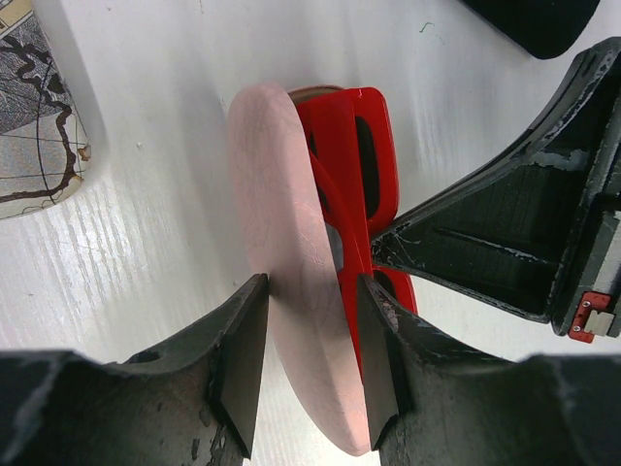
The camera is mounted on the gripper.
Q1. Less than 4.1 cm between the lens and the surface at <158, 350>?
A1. no

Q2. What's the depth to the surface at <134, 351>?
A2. approximately 18.5 cm

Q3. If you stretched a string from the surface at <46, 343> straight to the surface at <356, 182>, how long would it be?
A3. approximately 15.8 cm

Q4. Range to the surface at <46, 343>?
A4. approximately 17.1 cm

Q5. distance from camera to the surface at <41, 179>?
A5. approximately 13.5 cm

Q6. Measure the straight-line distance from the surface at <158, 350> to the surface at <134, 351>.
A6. approximately 12.7 cm

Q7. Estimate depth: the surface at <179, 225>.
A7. approximately 18.3 cm

